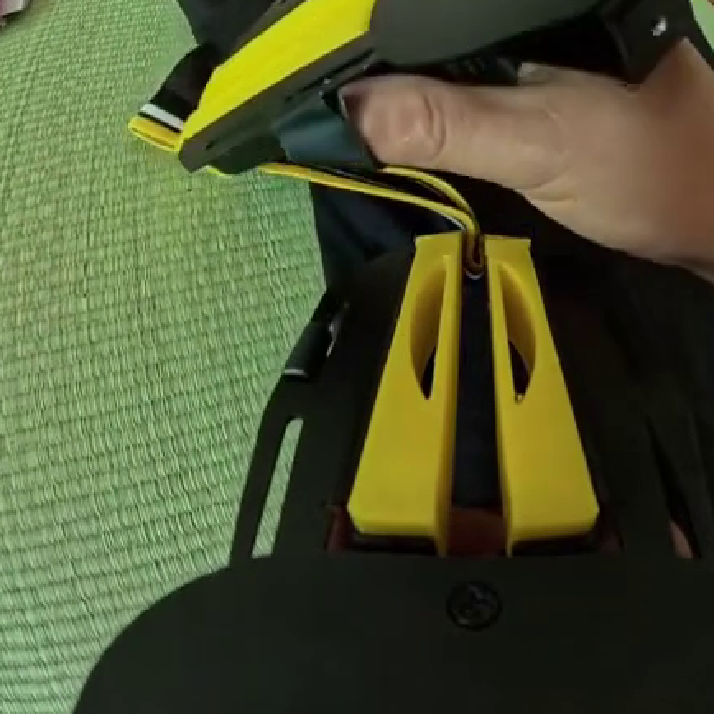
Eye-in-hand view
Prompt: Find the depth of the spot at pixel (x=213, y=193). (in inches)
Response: 8.2 in

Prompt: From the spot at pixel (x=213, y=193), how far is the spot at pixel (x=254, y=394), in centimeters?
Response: 9.7 cm

